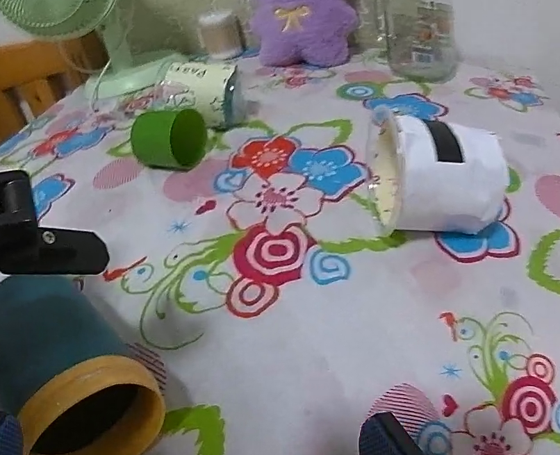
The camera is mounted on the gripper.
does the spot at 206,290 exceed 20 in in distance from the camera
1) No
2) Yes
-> 1
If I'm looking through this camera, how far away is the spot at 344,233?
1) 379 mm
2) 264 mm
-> 2
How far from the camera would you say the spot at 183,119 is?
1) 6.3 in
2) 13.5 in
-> 2
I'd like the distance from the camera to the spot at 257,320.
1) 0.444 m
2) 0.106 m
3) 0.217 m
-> 3
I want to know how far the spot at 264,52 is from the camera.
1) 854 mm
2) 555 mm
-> 2
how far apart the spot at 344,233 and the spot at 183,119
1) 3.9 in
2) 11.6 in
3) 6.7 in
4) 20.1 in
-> 3
